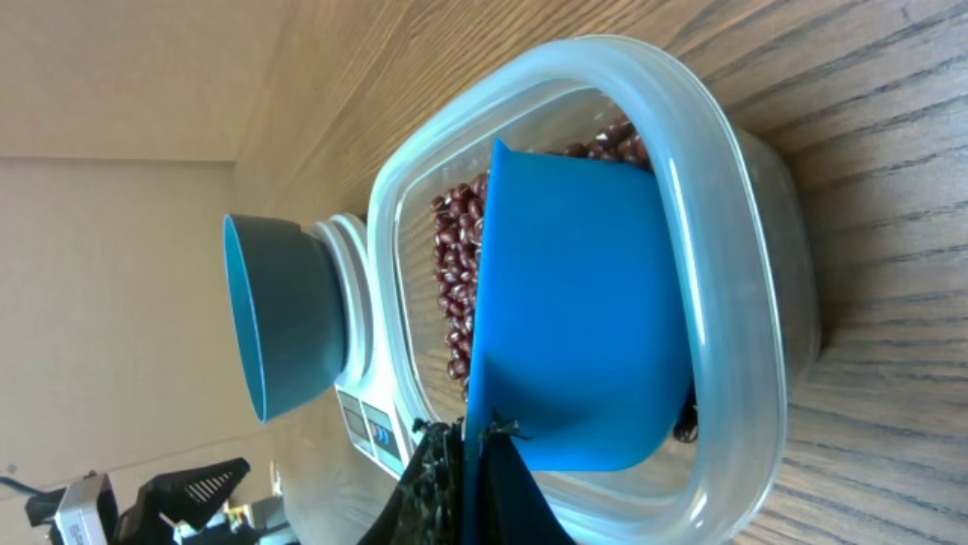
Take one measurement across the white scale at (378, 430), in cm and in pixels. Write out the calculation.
Real span ≈ 21.4 cm
Opposite edges: (329, 219), (388, 473)
Span in pixels = sqrt((388 - 329)^2 + (473 - 219)^2) = 261 px
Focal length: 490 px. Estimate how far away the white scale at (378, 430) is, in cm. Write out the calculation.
Depth = focal length * real span / span in pixels = 490 * 21.4 / 261 = 40.2 cm
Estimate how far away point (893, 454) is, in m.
0.122
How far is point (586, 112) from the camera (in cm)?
13.0
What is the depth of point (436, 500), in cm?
6.4
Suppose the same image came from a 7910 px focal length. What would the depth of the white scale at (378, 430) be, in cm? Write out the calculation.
Depth = focal length * real span / span in pixels = 7910 * 21.4 / 261 = 648.6 cm
